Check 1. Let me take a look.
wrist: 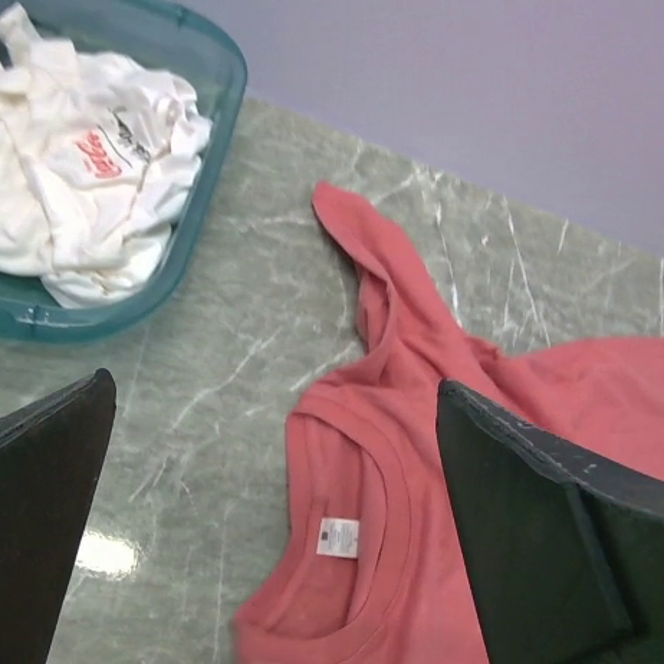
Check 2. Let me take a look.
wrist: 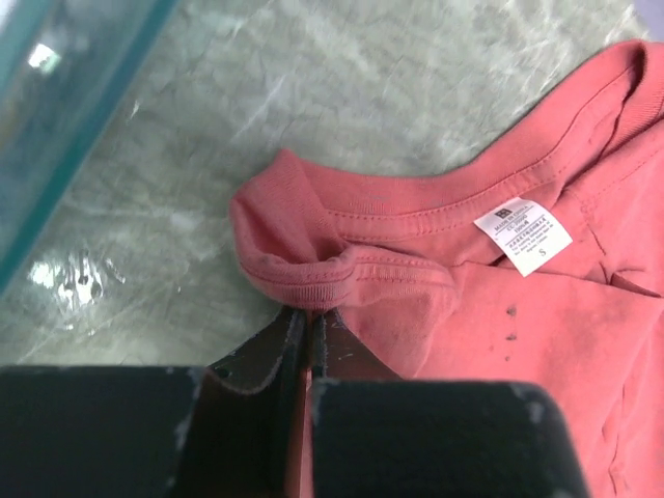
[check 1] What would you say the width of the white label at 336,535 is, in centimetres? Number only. 2.8
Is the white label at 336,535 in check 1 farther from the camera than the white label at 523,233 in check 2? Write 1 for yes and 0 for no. 1
